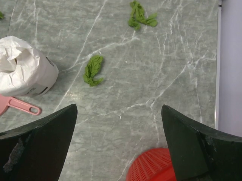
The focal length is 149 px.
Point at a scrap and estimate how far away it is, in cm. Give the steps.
Position in the image: (93, 70)
Edges: (92, 86), (93, 56)
Size in pixels = sqrt((93 - 92)**2 + (86 - 56)**2) = 30 px
Actual size ~ 8.2 cm
Depth = focal length * actual size / size in pixels = 149 * 8.2 / 30 = 40.7 cm
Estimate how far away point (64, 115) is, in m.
0.118
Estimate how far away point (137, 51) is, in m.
0.423
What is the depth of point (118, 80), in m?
0.405
